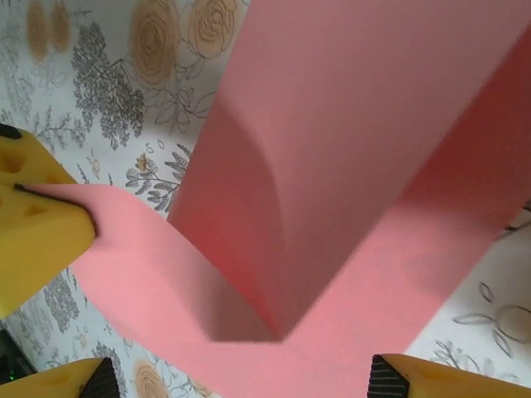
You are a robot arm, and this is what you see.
Question: In the wrist camera, up or down from the end effector centerline, how far is the sheet located at (373, 144)? Reply in plain English.
Answer: Offset is 4.2 cm up.

Question: Robot, how far forward along the approach axis is the sheet located at (373, 144) from your fingertips? Reply in plain English.
Answer: The sheet located at (373, 144): 4.2 cm.

Question: does the tool need to go right to center on the sheet located at (373, 144)
(yes/no)
Answer: Yes

